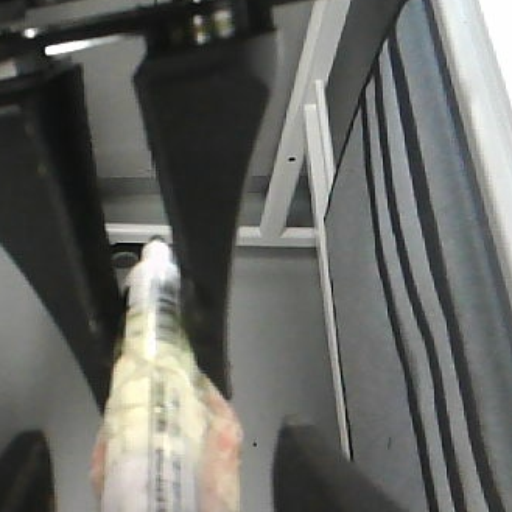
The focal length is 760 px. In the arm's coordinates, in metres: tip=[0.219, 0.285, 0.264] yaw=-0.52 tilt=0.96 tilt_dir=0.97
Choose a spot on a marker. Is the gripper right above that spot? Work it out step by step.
Marker: pixel (161, 445)
Spot straight below the gripper: (171, 478)
Gap right in the picture ≈ -0.003 m
Gap up in the picture ≈ 0.001 m
Picture right, in the arm's axes = (cos(yaw), sin(yaw)) = (cos(-0.52), sin(-0.52)) = (0.868, -0.497)
Picture up, in the arm's axes = (-sin(yaw), cos(yaw)) = (0.497, 0.868)
Move = gap right × picture right + gap up × picture up = -0.003 × (0.868, -0.497) + 0.001 × (0.497, 0.868) = (-0.002, 0.002) m
New position = tip + move = (0.219, 0.285) + (-0.002, 0.002) = (0.217, 0.287) m
Distance to move = √((-0.002)² + 0.002²) = 0.003 m
Lined up (within 0.02 m)? 0.003 < 0.02, so yes
